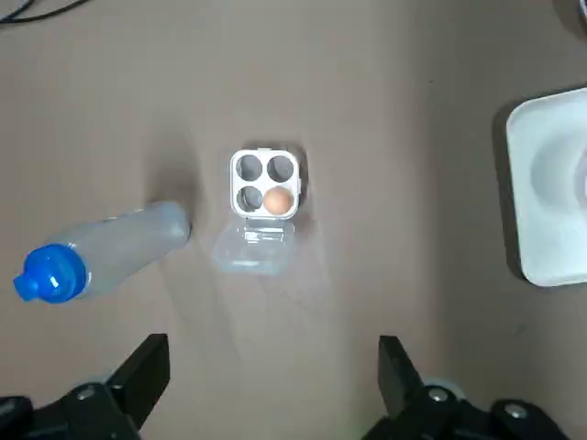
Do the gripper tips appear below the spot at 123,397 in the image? no
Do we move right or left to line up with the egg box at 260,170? left
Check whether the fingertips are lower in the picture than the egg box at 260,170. yes
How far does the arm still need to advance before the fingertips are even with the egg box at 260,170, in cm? 39.3 centimetres
